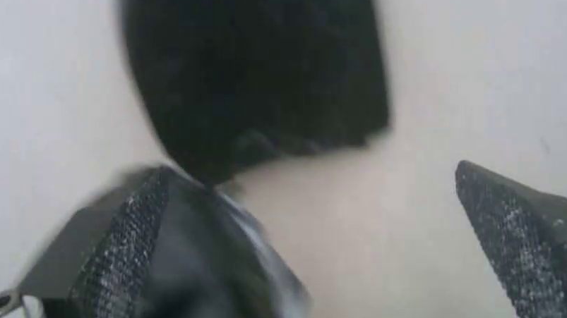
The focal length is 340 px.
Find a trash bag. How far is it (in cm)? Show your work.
Position in the image: (251, 28)
Endpoints: (128, 56), (373, 14)
Span in the image = √((373 − 128)² + (56 − 14)²) = 249 px
Physical span ≈ 29.8 cm
Depth = focal length × physical span ÷ span in the image = 340 × 29.8 ÷ 249 = 40.7 cm
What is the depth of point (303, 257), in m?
0.552
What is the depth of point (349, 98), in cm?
40.0
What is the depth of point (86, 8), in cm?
46.3
